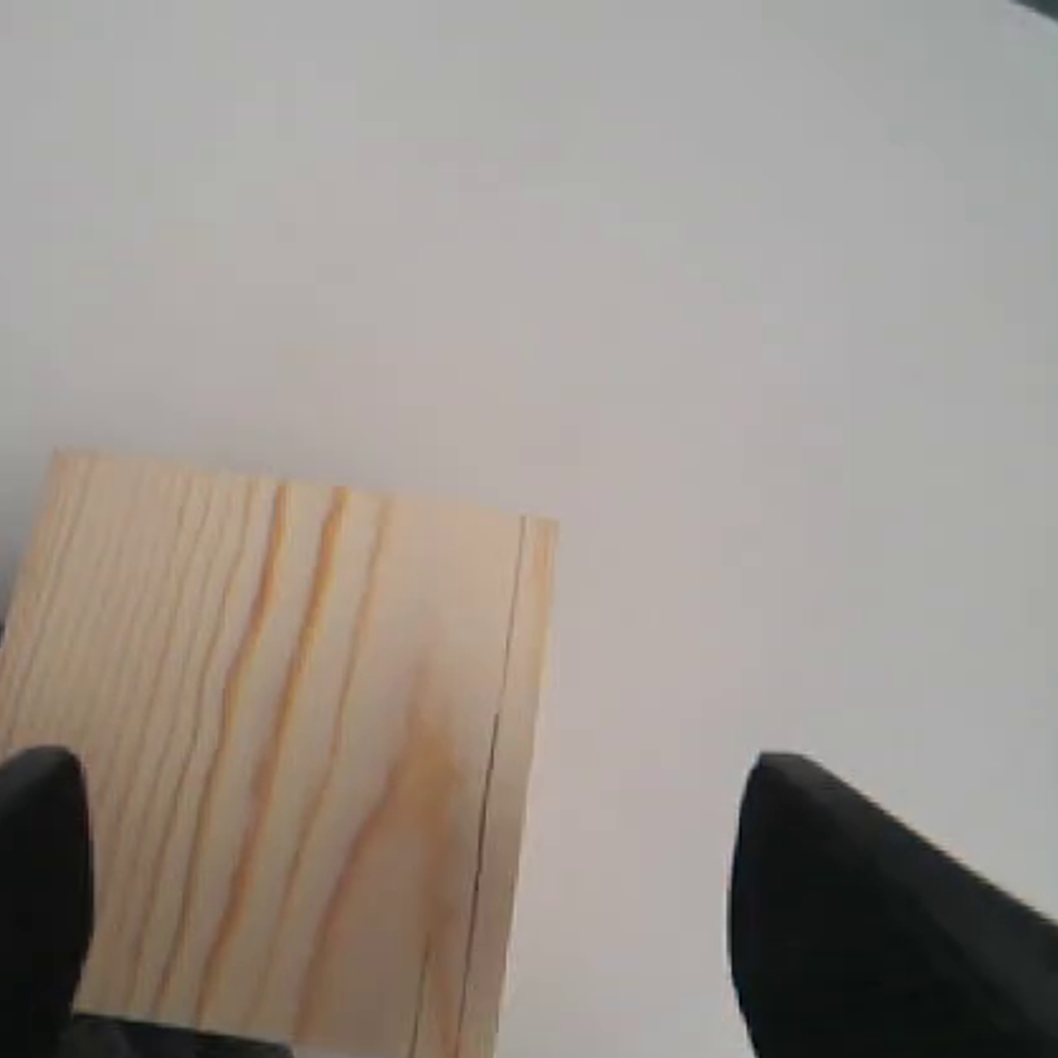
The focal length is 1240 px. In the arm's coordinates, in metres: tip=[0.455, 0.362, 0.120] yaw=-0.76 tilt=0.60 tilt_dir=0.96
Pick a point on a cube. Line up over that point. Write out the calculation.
Cube: at (274, 755)
Spot straight below the gripper: (432, 897)
Gap right in the image ≈ -0.021 m
Gap up in the image ≈ 0.018 m
Image right, in the arm's axes = (cos(yaw), sin(yaw)) = (cos(-0.76), sin(-0.76)) = (0.725, -0.689)
Image up, in the arm's axes = (-sin(yaw), cos(yaw)) = (0.689, 0.725)
Move = gap right × image right + gap up × image up = -0.021 × (0.725, -0.689) + 0.018 × (0.689, 0.725) = (-0.003, 0.028) m
New position = tip + move = (0.455, 0.362) + (-0.003, 0.028) = (0.452, 0.390) m
Distance to move = √((-0.003)² + 0.028²) = 0.028 m
Lined up before the move (within 0.02 m)? 0.028 ≥ 0.02, so no
